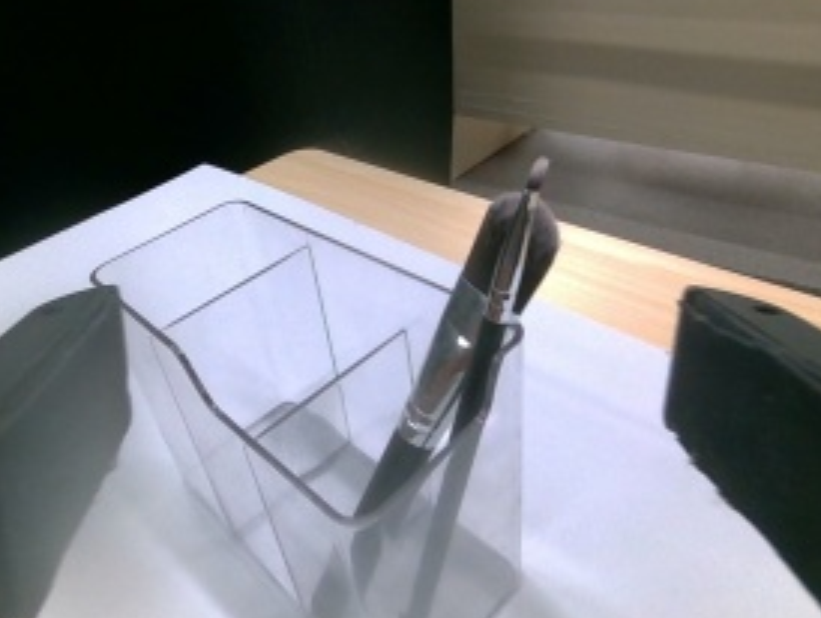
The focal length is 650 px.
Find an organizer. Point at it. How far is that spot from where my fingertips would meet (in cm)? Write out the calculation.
Where the fingertips would meet: at (392, 313), depth ≈ 11.2 cm
Organizer: at (283, 328), depth ≈ 21.5 cm
Ahead = object depth − fingertip depth = 21.5 − 11.2 = 10.3 cm
Right of the fingertips ≈ -2.8 cm
Down from the fingertips ≈ 1.1 cm
Straight-line distance = √(ahead² + right² + down²) = √(10.3² + (-2.8)² + 1.1²) = 10.7 cm
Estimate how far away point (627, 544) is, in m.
0.21
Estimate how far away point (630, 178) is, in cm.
172.7
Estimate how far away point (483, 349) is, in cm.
15.1
